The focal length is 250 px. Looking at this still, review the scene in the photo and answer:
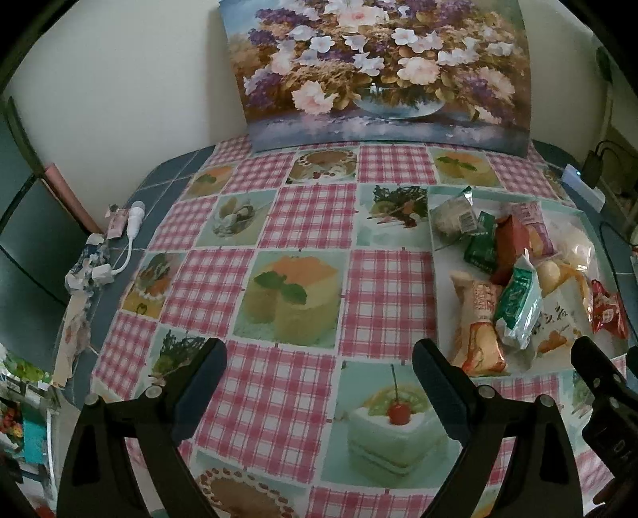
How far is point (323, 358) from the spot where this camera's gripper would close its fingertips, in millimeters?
99

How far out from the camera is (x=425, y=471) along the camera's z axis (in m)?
0.136

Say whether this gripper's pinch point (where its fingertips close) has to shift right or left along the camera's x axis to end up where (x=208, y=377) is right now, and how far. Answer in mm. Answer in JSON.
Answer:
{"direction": "left", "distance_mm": 44}

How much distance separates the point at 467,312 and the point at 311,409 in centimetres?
15.8

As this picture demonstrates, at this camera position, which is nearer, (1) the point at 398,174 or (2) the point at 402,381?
(2) the point at 402,381

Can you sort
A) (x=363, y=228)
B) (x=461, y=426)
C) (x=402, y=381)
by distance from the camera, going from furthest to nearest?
1. (x=363, y=228)
2. (x=402, y=381)
3. (x=461, y=426)

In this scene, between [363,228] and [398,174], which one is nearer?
[363,228]

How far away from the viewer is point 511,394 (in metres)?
0.154

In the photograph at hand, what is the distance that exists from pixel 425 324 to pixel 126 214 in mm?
654

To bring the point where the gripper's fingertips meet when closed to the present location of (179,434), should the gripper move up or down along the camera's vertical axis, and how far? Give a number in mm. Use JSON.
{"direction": "down", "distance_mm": 17}

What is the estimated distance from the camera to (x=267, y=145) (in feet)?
1.509

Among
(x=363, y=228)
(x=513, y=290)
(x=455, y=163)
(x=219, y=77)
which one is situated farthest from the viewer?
(x=219, y=77)

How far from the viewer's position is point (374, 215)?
0.995 feet

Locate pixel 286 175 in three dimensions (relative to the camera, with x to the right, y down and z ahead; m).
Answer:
(-0.054, -0.169, 0.393)

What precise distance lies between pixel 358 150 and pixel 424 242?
233mm

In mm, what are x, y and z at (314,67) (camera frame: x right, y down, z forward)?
(-7, -374, 329)

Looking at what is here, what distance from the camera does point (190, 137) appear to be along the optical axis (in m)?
0.563

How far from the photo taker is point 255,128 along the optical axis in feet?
1.431

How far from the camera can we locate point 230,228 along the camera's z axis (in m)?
0.350

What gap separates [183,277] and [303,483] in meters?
0.299

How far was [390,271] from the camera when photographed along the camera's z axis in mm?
255

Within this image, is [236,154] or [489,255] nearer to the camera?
[489,255]

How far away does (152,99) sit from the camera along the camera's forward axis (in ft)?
1.477

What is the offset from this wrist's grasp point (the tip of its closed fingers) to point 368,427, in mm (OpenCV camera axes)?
(42, 94, 43)

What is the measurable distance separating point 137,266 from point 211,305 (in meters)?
0.223

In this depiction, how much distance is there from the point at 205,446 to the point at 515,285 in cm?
31.8

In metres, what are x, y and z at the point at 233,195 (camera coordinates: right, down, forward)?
(-0.148, -0.136, 0.395)
